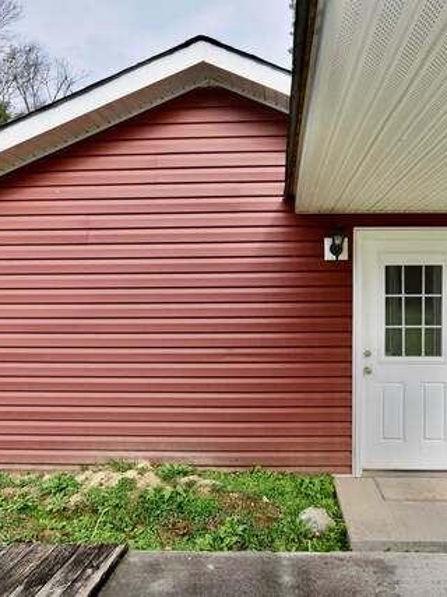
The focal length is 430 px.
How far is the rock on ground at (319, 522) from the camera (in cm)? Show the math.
Edges: (306, 508), (324, 532)
Physical size ≈ 20.1 cm
Apparent size = √((324 - 306)² + (532 - 508)²) = 30 px
Depth = focal length · physical size / apparent size = 430 · 20.1 / 30 = 288.1 cm
